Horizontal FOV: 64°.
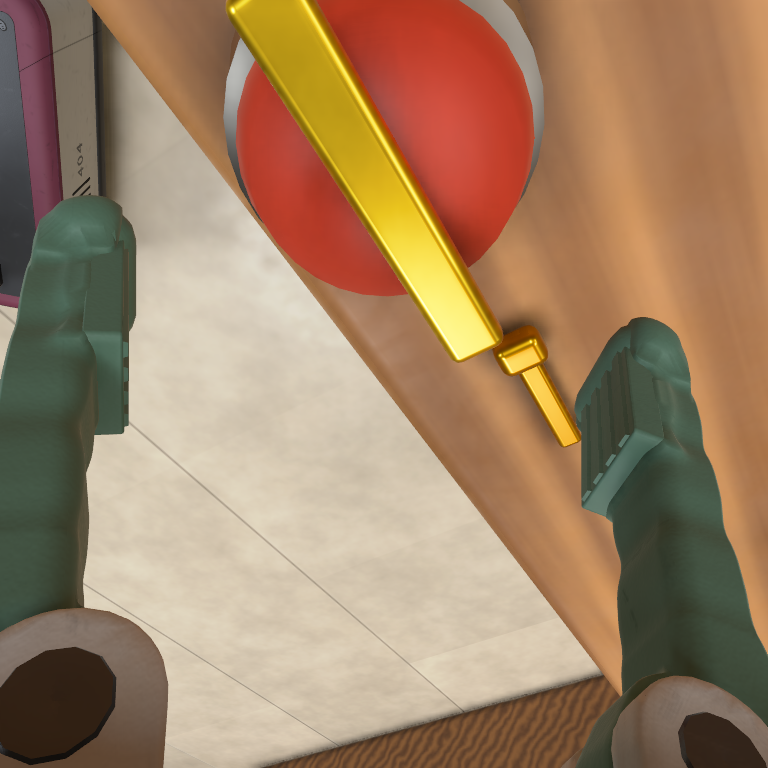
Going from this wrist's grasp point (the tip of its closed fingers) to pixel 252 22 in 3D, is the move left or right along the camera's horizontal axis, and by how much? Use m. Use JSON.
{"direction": "left", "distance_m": 0.024}

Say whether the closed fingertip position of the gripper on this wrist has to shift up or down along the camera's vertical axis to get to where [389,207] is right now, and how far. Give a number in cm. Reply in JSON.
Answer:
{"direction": "up", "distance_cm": 2.5}

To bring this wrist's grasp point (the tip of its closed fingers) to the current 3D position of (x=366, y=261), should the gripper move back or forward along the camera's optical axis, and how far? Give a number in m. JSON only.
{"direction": "forward", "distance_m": 0.023}

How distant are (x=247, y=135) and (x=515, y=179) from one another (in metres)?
0.067

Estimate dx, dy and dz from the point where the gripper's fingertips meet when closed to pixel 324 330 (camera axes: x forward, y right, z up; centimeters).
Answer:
(106.4, -11.6, 9.0)

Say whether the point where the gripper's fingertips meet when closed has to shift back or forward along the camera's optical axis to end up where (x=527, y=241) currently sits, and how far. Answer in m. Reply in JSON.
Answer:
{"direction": "forward", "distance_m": 0.111}

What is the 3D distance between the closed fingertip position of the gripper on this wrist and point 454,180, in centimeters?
3.8

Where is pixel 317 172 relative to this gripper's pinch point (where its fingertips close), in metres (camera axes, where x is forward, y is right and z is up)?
(0.007, -0.014, 0.034)

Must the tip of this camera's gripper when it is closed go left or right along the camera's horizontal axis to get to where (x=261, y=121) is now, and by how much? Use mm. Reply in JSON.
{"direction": "left", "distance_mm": 28}

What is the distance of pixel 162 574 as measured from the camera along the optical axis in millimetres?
1688

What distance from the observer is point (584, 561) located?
38.0 cm

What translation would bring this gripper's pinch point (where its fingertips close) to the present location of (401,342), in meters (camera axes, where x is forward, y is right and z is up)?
(0.140, 0.009, 0.004)

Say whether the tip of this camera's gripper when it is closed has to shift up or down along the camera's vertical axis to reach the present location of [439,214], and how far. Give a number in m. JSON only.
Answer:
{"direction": "up", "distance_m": 0.026}

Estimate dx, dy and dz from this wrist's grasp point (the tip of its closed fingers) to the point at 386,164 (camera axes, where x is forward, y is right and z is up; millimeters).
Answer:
(-2, 2, 33)

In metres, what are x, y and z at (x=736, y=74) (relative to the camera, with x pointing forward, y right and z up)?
(0.209, 0.121, 0.106)

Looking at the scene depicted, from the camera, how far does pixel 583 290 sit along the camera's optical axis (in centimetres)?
26.0

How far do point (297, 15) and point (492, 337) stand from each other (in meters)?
0.086

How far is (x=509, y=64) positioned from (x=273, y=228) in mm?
70

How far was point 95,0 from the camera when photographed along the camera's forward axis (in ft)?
0.642

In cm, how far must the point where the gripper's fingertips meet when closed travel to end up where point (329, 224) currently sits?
3.1
